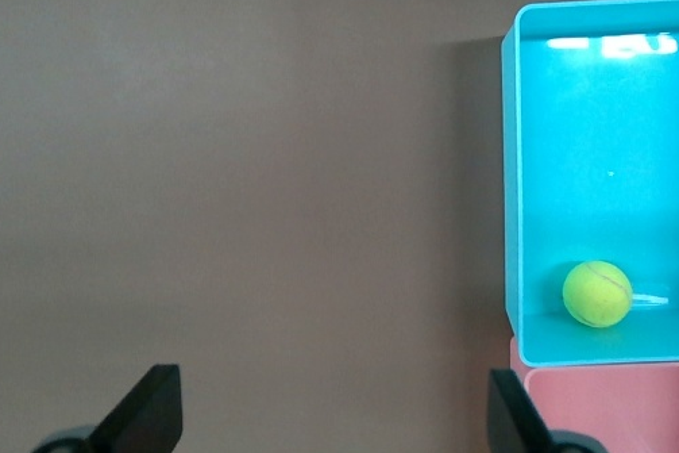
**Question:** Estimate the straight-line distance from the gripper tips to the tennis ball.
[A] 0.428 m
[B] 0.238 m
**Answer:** A

